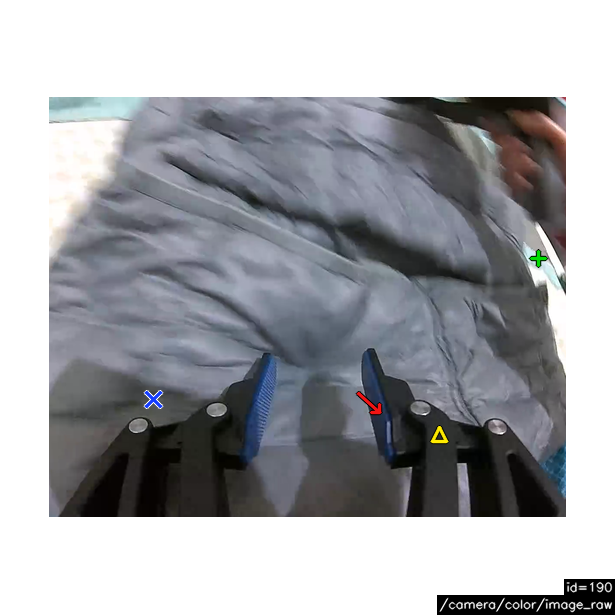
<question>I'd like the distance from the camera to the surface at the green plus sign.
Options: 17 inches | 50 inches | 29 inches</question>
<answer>17 inches</answer>
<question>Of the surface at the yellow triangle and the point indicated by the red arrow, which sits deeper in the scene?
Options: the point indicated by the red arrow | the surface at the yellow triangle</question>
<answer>the point indicated by the red arrow</answer>
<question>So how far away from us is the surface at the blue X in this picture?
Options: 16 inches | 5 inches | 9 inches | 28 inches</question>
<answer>5 inches</answer>
